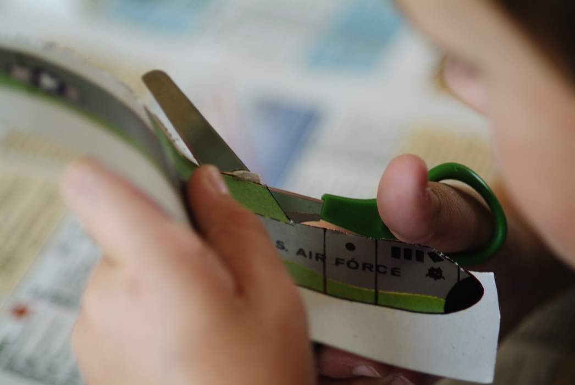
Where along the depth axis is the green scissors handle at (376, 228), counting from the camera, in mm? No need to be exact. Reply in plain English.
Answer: It's roughly 236 mm from the lens.
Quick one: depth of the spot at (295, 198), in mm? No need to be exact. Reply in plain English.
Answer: Around 236 mm.
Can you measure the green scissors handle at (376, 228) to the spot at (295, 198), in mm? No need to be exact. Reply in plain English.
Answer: They're about 27 mm apart.
